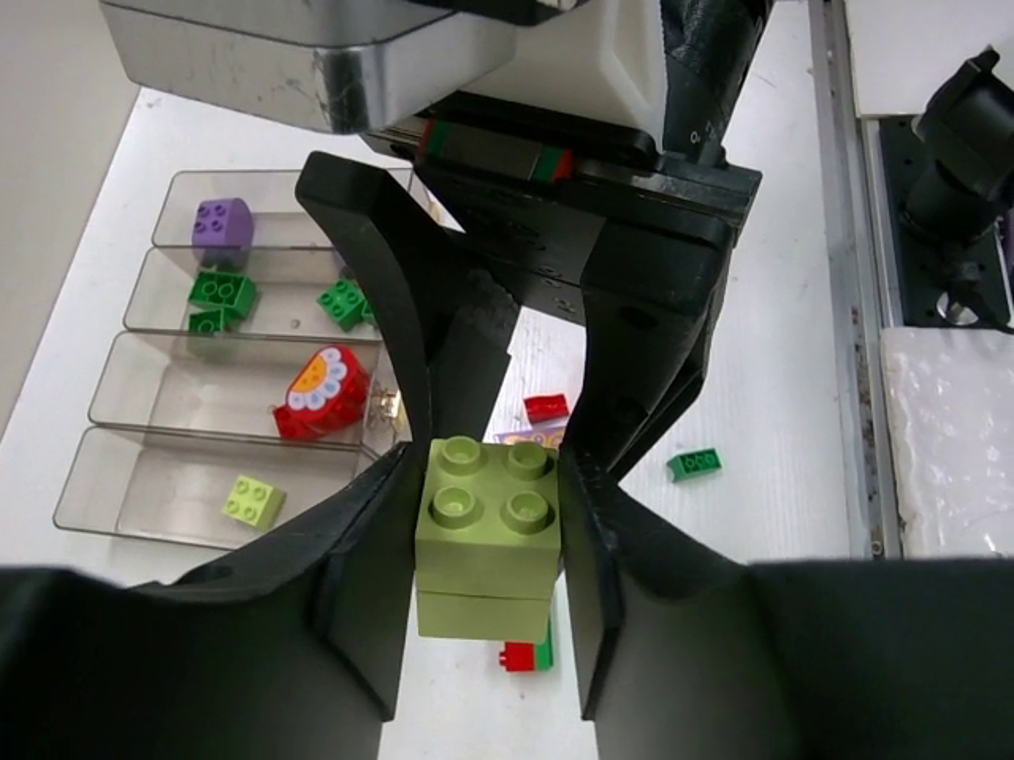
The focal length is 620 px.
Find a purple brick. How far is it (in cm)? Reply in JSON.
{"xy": [224, 222], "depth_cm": 54.1}
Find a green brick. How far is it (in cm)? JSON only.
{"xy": [255, 502], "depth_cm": 46.7}
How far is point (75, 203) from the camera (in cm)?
60.2
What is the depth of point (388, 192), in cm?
12.3
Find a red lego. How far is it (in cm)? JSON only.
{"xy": [541, 407], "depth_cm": 47.2}
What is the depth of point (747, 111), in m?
0.557
